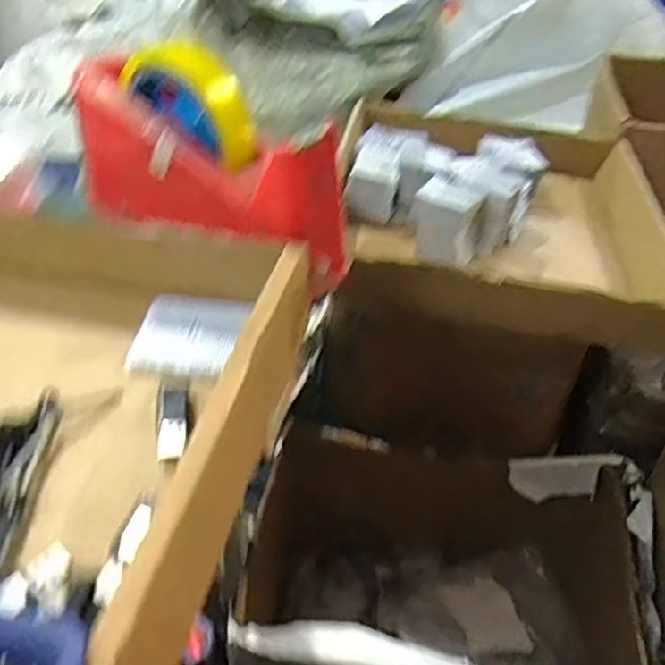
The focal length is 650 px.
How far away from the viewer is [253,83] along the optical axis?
47.49 inches

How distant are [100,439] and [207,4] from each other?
1.14 m

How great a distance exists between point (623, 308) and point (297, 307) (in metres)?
0.35

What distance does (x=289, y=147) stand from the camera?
349 millimetres

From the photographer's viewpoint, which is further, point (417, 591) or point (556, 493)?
point (417, 591)

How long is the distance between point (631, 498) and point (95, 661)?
727 mm

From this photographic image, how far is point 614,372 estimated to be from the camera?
698 millimetres

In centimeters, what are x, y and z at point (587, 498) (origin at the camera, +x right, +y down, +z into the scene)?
(32.0, 20.8, 82.0)

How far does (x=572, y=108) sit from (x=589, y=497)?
67.7 centimetres

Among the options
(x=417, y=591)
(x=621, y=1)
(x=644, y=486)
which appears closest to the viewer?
(x=644, y=486)

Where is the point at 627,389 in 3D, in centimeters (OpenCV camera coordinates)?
(31.8, 6.1, 70.3)

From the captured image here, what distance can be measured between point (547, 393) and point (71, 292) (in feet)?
1.96

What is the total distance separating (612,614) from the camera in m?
0.79

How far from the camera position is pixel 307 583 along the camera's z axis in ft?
3.21

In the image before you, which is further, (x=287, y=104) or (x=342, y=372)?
(x=287, y=104)

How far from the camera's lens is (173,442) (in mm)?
318

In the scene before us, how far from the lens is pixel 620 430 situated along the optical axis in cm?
82.5

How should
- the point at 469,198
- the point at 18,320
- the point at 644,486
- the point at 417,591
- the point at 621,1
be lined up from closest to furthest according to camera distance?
the point at 18,320 < the point at 469,198 < the point at 644,486 < the point at 417,591 < the point at 621,1

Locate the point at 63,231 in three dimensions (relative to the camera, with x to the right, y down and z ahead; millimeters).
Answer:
(-177, -66, 429)

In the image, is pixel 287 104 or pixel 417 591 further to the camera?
pixel 287 104

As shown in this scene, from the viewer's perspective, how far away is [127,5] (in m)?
1.46

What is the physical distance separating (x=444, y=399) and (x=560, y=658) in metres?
0.33

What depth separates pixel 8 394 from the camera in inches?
13.43
